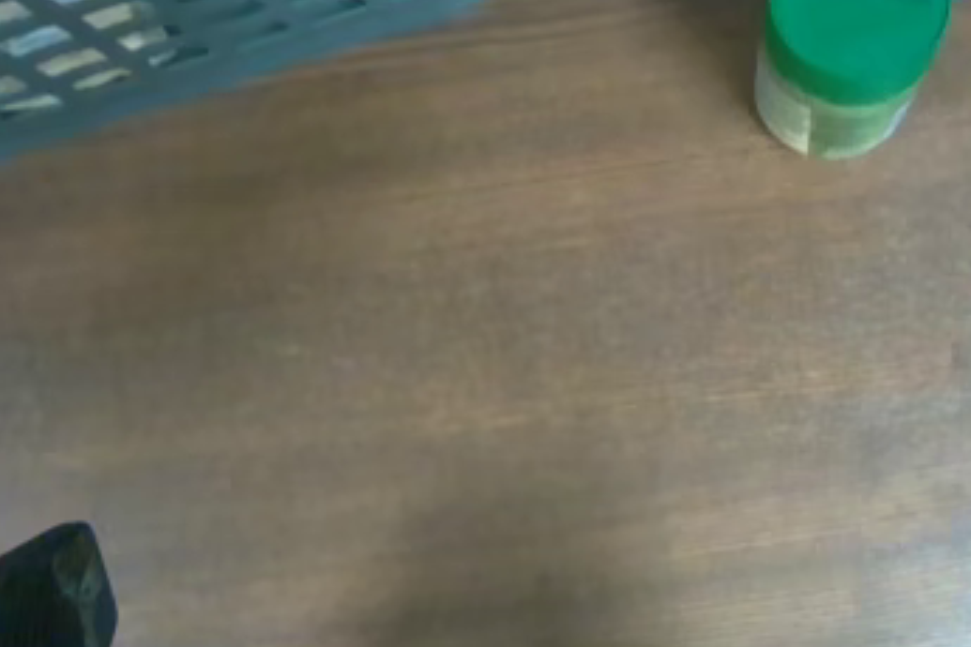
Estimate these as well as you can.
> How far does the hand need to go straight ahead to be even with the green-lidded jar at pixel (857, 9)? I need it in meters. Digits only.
0.268
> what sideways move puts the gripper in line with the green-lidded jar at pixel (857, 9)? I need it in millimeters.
right: 99
